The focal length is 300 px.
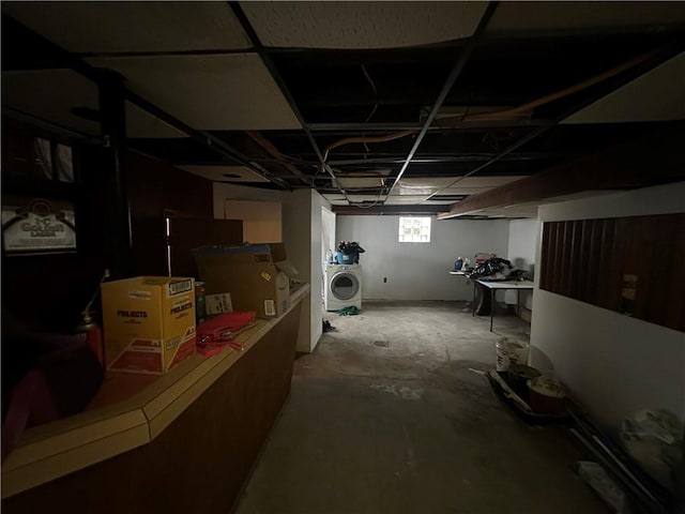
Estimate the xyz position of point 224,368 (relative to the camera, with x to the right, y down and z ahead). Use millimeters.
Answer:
(-488, 462, 1242)

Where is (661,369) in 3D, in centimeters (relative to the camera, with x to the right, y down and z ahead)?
(190, 67, 179)

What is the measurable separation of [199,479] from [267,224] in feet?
8.23

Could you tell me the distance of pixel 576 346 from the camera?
2523mm

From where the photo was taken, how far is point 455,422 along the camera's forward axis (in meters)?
2.42

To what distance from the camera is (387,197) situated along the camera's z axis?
4.24 meters

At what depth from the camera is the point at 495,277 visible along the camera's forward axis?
5293 millimetres

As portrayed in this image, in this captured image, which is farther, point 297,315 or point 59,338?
point 297,315

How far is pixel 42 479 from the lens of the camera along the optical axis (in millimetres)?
655

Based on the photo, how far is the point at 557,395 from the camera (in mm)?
2383

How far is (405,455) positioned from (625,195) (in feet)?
7.67

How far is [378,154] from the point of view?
6.73 feet

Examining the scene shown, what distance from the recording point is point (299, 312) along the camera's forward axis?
2553 millimetres

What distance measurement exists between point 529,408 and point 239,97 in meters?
2.97

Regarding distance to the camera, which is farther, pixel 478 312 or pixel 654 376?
pixel 478 312

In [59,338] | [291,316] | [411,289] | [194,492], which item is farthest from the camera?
[411,289]

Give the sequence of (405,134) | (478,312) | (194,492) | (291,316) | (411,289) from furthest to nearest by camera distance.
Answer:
(411,289), (478,312), (291,316), (405,134), (194,492)

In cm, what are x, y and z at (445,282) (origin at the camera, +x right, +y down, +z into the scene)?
(235, 57, 685)

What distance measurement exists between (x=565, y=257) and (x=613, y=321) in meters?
0.71

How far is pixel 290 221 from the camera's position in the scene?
12.1 ft

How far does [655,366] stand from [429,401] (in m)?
1.56

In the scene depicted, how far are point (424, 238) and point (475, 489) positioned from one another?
216 inches

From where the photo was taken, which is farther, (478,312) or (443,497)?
(478,312)
